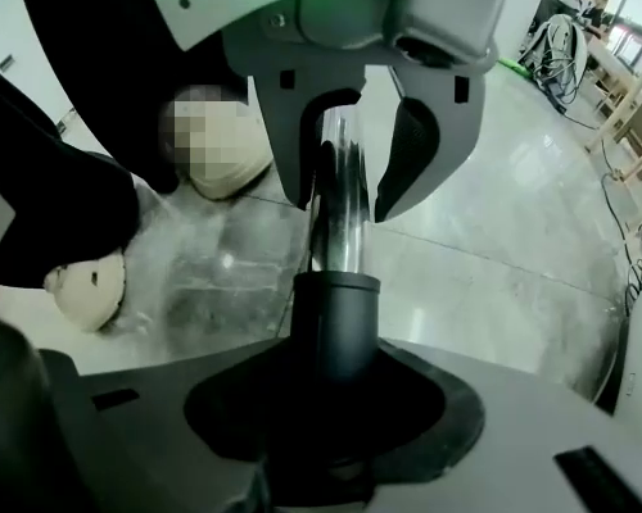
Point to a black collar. (x=334, y=323)
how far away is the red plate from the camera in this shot I can't spot any red plate.
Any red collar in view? No
